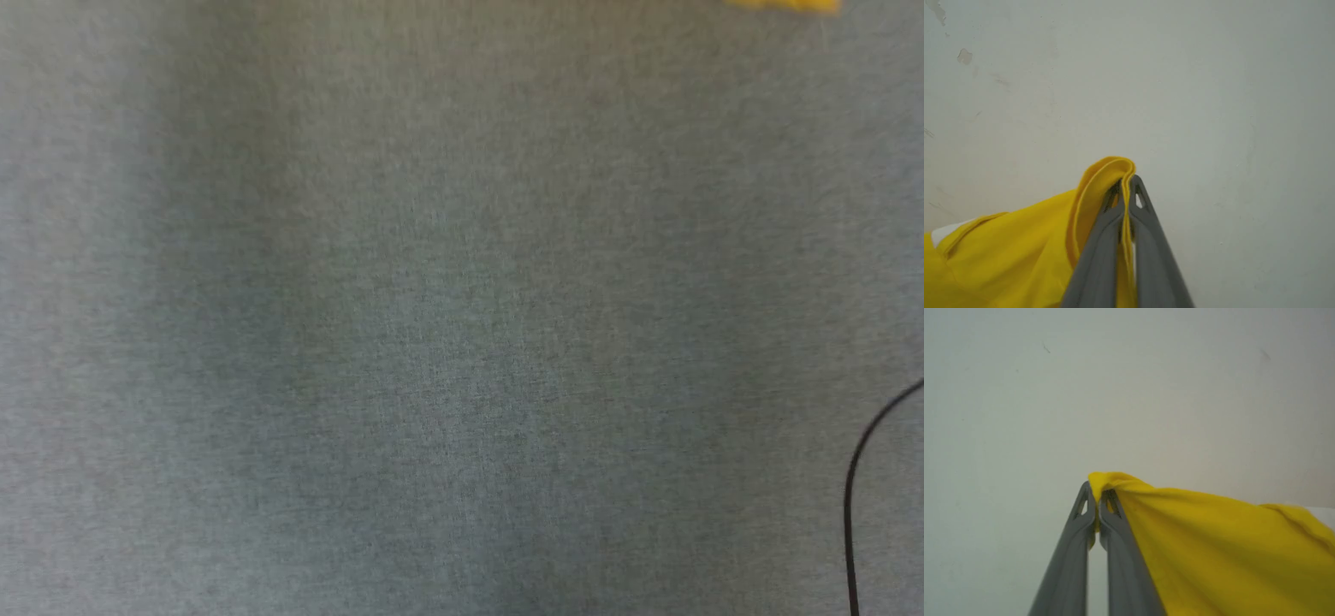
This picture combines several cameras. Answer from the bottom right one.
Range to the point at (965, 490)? 22.5cm
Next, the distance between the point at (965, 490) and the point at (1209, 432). 27.4cm
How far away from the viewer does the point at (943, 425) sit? 21.9cm
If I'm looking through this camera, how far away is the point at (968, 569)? 25.2cm
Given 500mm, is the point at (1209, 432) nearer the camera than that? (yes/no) Yes
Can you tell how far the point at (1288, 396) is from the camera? 20.6cm
